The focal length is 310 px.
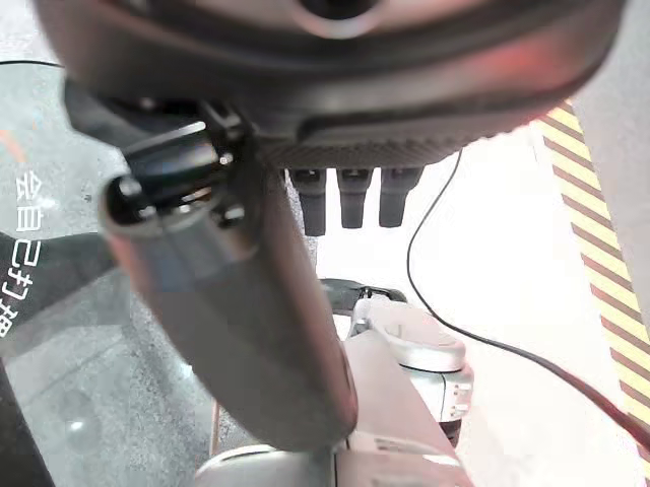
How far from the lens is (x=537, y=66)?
0.044 meters

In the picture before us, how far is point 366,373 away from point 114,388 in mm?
853

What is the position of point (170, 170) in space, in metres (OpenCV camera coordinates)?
(-0.026, -0.014, 0.052)

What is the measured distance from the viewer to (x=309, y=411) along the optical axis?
9.1 cm

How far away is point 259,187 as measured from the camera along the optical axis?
5.9 cm

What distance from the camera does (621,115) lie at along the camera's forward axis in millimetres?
704

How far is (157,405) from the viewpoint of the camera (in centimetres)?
77.7

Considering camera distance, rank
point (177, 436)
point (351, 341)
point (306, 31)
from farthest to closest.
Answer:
1. point (177, 436)
2. point (351, 341)
3. point (306, 31)

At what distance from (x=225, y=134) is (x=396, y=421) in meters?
0.142

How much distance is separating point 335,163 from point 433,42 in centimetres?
3.3

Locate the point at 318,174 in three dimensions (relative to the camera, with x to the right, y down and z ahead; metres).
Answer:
(-0.002, -0.029, 0.111)

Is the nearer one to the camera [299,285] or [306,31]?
[306,31]

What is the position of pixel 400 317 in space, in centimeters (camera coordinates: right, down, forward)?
(8.4, 6.8, 33.1)

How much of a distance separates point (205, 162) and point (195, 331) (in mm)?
33

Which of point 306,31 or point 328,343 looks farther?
point 328,343

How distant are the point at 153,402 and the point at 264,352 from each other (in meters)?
0.892

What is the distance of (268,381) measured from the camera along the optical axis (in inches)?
2.98

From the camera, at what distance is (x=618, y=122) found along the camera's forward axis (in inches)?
27.80

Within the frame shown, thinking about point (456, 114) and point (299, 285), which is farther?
point (299, 285)

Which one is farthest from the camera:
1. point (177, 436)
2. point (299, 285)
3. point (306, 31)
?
point (177, 436)

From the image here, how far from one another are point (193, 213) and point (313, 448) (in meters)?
0.097

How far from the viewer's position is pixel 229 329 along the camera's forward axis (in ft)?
0.202

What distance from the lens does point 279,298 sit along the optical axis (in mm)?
64
